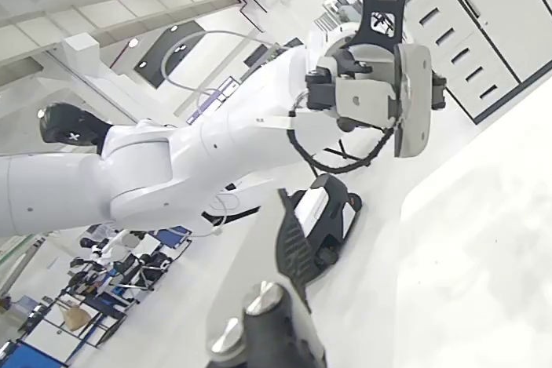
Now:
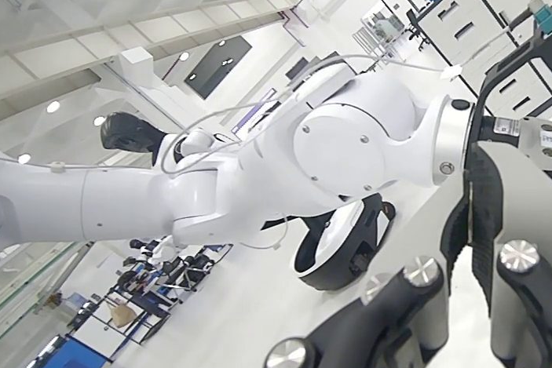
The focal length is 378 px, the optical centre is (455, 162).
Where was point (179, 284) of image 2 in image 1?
[135, 283]
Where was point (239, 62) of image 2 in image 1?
[193, 48]
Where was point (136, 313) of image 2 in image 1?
[90, 315]
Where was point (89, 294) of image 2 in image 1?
[40, 297]
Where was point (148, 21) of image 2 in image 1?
[93, 5]
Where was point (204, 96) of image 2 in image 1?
[156, 85]
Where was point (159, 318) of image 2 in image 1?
[115, 320]
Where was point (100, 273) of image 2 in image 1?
[50, 274]
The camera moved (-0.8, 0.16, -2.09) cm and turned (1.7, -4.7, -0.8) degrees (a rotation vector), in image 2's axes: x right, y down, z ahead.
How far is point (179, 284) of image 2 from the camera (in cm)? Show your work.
Same point in image 1: (135, 283)
Lens distortion: too large to triangulate
Depth: about 439.8 cm
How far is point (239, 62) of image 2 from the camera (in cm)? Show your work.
Same point in image 1: (193, 48)
Lens distortion: too large to triangulate
Depth: about 548.4 cm
